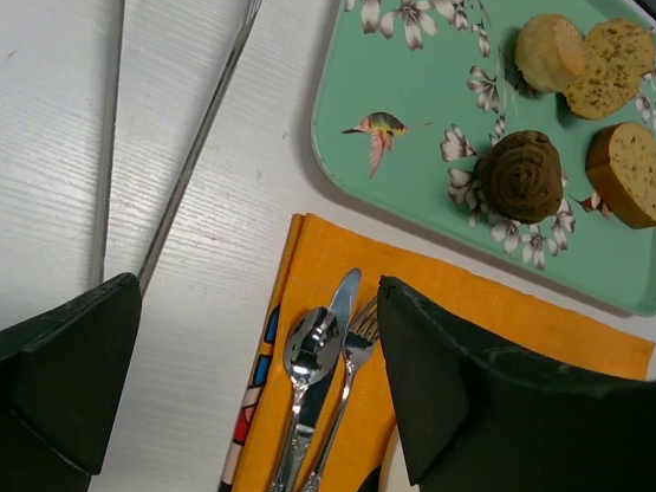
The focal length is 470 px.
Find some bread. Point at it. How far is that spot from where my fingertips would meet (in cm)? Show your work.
Where the fingertips would meet: pixel (256, 286), depth ≈ 14.9 cm
Bread: pixel (625, 151), depth ≈ 44.1 cm
Ahead = object depth - fingertip depth = 44.1 - 14.9 = 29.2 cm
Right of the fingertips ≈ 34.4 cm
Down from the fingertips ≈ -9.5 cm
Distance = √(ahead² + right² + down²) = √(29.2² + 34.4² + (-9.5)²) = 46.1 cm
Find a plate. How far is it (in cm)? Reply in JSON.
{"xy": [420, 70], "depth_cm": 36.4}
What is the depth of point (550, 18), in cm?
38.0
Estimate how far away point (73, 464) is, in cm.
10.0
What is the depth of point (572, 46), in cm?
38.6
